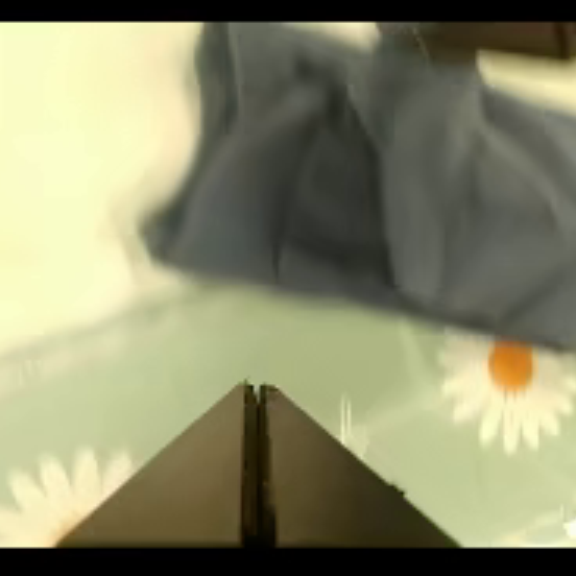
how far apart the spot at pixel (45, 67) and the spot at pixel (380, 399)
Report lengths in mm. 294
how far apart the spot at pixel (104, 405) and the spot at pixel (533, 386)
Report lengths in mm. 299
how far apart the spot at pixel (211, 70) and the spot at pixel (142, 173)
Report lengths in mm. 83
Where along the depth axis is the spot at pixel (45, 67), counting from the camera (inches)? 17.7
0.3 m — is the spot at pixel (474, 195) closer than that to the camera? No.
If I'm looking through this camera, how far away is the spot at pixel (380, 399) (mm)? 495
